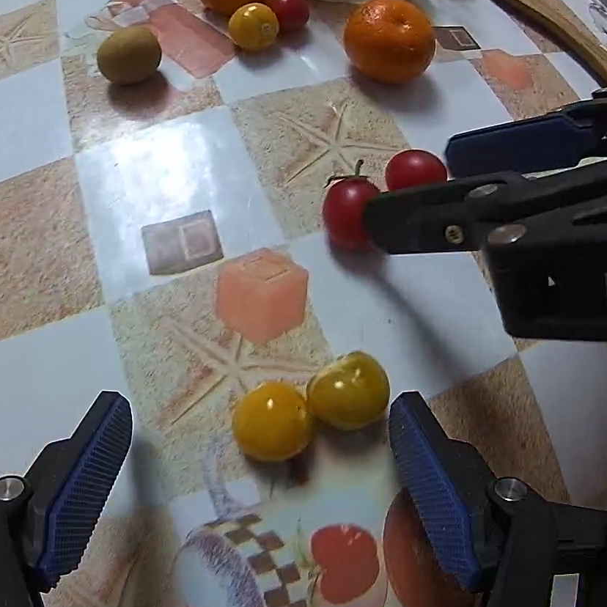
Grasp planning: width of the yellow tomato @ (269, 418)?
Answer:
21 millimeters
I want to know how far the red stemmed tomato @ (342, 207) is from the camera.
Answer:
140 millimeters
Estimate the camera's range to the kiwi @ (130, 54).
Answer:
159 millimeters
